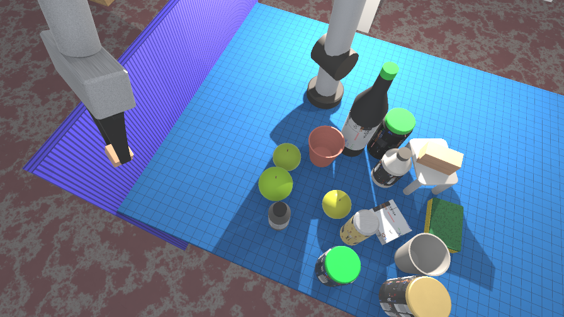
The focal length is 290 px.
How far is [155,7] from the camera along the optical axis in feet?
6.318

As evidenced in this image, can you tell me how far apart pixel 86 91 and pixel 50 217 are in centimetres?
134.2

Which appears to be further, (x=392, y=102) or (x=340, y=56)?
(x=392, y=102)

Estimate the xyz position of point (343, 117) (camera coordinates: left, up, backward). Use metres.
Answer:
(-0.180, 0.121, -0.840)

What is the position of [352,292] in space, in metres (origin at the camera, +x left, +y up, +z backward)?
(-0.157, -0.298, -0.641)

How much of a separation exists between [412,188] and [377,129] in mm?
166

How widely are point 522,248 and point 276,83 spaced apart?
771mm

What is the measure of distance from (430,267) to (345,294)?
0.191m

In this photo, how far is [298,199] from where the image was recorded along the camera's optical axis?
72.8cm

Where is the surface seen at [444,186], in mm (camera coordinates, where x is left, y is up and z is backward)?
(-396, -68, -698)

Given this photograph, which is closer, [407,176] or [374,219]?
[374,219]

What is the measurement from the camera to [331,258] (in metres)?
0.543

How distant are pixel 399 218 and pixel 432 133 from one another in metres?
0.298

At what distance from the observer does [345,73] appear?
742 millimetres

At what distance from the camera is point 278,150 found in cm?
71.8

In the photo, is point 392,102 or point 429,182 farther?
point 392,102

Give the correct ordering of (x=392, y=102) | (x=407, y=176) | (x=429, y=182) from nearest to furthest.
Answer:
1. (x=429, y=182)
2. (x=407, y=176)
3. (x=392, y=102)

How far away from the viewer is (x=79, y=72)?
1.045 ft

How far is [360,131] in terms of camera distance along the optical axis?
0.669 meters

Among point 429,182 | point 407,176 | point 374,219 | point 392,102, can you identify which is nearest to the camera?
point 374,219

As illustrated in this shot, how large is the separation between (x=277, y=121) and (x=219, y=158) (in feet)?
0.648

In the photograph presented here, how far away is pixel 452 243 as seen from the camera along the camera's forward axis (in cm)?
66.3

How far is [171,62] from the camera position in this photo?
2.283 ft
